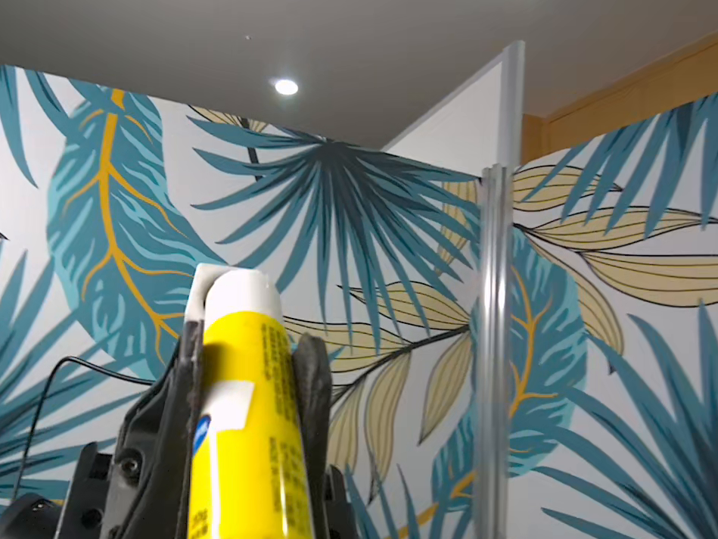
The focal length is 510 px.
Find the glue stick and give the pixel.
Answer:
[248,475]

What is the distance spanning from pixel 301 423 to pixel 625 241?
68.0cm

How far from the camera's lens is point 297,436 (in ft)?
0.35

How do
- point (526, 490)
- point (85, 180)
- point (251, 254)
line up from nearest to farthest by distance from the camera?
point (85, 180), point (251, 254), point (526, 490)

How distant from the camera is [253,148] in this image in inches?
26.65

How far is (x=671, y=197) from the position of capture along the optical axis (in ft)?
2.21

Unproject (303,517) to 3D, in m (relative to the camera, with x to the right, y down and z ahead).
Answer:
(-0.011, 0.043, 0.092)

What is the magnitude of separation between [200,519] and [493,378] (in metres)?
0.78

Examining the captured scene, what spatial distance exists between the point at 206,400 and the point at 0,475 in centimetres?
56.7

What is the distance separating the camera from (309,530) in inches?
3.63

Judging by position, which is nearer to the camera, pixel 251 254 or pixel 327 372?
pixel 327 372

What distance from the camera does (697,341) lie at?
63.2cm

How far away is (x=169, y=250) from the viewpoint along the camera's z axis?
2.000 ft

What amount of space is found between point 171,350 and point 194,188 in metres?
0.20

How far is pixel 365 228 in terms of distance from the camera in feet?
2.48

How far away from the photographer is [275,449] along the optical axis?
0.10m

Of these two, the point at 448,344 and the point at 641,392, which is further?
the point at 448,344

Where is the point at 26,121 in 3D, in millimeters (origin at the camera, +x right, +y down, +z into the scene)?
(-396, -166, 545)
